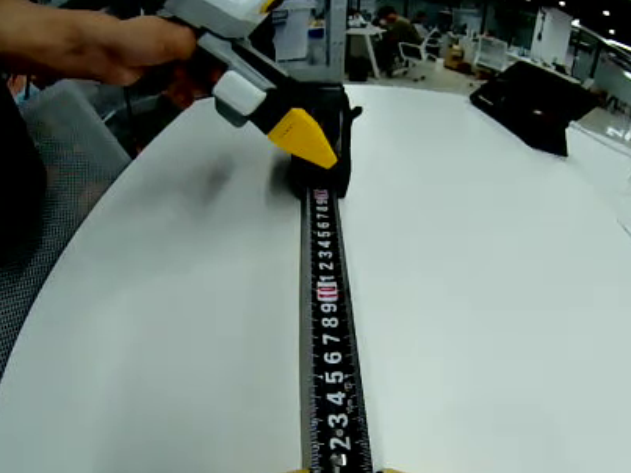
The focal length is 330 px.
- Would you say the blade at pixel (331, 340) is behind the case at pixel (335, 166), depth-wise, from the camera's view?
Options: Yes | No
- No
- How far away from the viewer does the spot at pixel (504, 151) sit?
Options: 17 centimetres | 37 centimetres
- 37 centimetres
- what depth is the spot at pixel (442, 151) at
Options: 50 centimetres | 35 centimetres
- 35 centimetres
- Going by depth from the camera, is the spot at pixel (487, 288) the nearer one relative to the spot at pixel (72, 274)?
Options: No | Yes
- Yes
